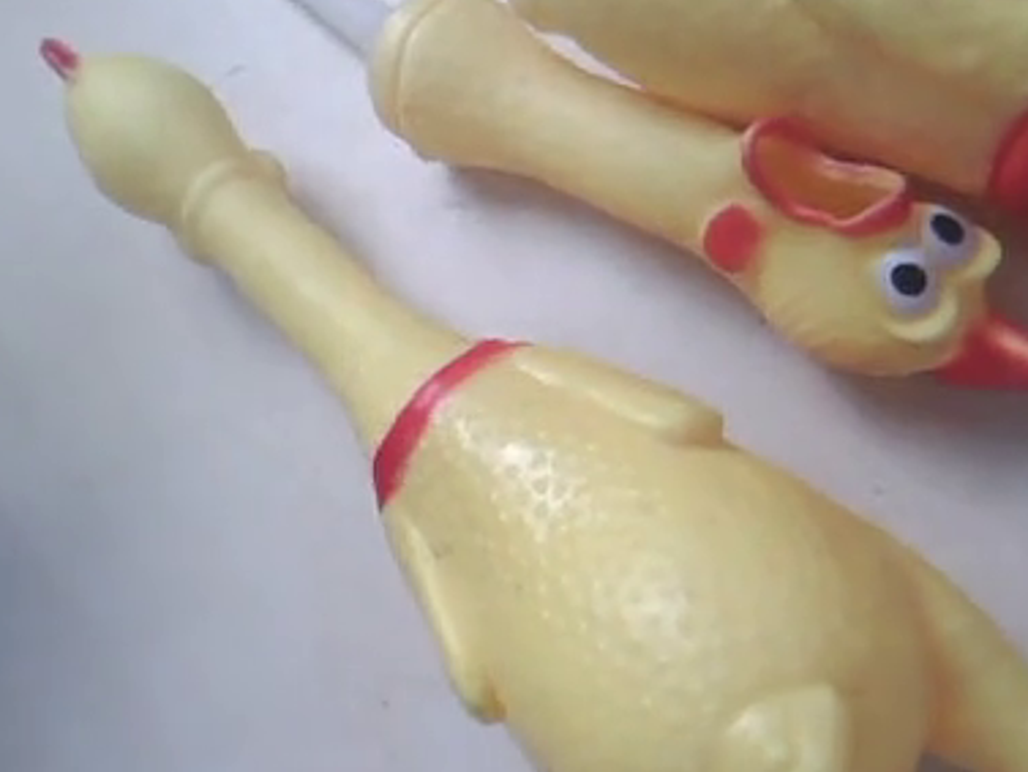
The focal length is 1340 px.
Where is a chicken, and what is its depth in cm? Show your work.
Location: (718, 656)
Edge pixels: (539, 771), (806, 487)
Apparent size = √((806 - 539)² + (771 - 487)²) = 390 px
Real size ≈ 7.5 cm
Distance from the camera = focal length × real size / apparent size = 1340 × 7.5 / 390 = 25.8 cm
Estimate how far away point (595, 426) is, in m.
0.264
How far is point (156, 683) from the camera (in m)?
0.371
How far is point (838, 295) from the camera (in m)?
0.264
